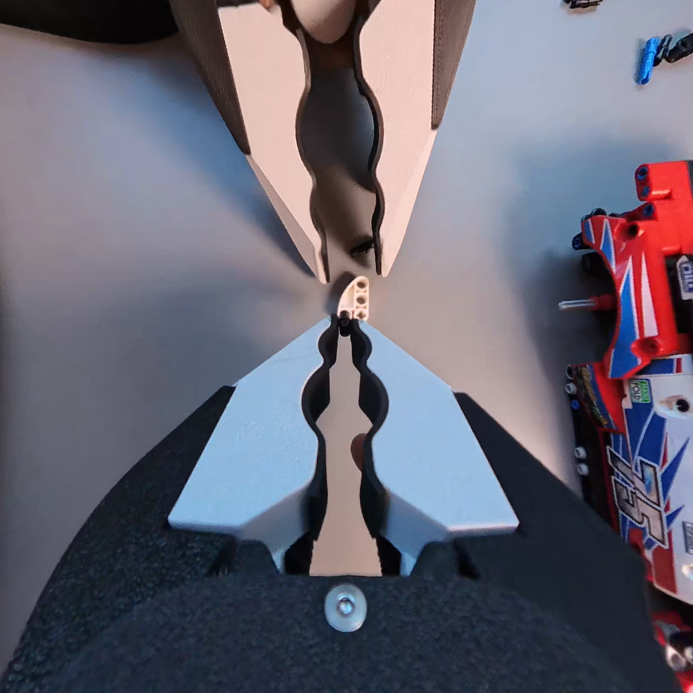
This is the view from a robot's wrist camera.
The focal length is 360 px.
Input: Estimate how far from the lens pixel x=340, y=190 is.
A. 777 millimetres B. 387 millimetres C. 96 millimetres D. 193 millimetres
Output: D
Input: Estimate how far from the lens pixel x=386, y=269 is.
A. 174 millimetres B. 843 millimetres C. 79 millimetres D. 383 millimetres
Output: A
Input: Estimate how far from the lens pixel x=184, y=349 is.
A. 302 millimetres B. 182 millimetres
Output: B
Input: Estimate how far from the lens pixel x=401, y=197 is.
A. 89 millimetres B. 33 millimetres C. 54 millimetres D. 148 millimetres
Output: D
Input: Estimate how far from the lens pixel x=168, y=131 is.
A. 194 millimetres B. 52 millimetres C. 100 millimetres
Output: A
Input: Estimate how far from the lens pixel x=188, y=676 is.
A. 27 millimetres B. 43 millimetres
Output: B
